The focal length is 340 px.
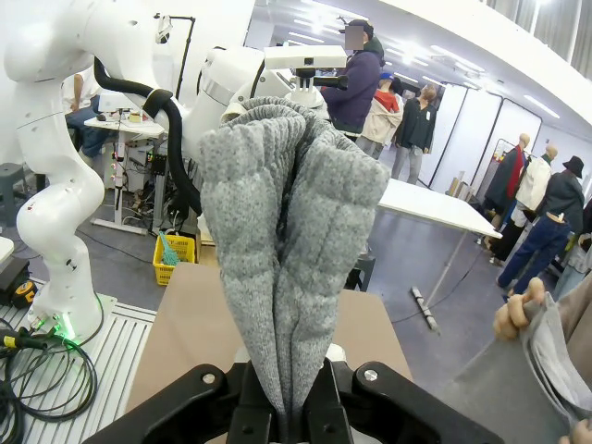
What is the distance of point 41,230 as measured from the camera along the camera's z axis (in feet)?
1.599

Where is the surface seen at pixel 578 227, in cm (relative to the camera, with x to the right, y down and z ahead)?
(281.2, -4.5, 249.4)

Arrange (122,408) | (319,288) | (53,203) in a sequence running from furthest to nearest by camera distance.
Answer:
(122,408) → (53,203) → (319,288)

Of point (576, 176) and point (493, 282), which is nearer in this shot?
point (576, 176)

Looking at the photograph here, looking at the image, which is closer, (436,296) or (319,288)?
(319,288)

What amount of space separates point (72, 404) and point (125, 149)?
6.714ft

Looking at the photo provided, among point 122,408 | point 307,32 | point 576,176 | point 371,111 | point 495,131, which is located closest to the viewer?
point 122,408

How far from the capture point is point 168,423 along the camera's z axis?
0.246ft

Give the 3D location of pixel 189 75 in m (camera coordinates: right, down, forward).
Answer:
(-1.217, -1.781, 3.422)

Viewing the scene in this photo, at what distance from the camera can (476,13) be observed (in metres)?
3.284

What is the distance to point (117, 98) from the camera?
6.626 feet

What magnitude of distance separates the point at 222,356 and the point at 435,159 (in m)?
6.102

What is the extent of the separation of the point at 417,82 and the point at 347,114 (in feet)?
14.658

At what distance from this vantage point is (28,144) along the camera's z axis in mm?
480

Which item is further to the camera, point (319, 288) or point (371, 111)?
point (371, 111)

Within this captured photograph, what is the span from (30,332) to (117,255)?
5.442 ft

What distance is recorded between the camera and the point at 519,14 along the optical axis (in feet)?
10.450

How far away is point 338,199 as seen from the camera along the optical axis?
0.076 m

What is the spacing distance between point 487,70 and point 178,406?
19.787ft

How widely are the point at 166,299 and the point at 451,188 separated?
4.922 m

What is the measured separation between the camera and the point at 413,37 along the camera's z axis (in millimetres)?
4534

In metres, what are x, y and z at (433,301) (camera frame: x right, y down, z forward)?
(1.166, 0.590, 2.654)

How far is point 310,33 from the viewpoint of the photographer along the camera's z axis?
19.484 feet
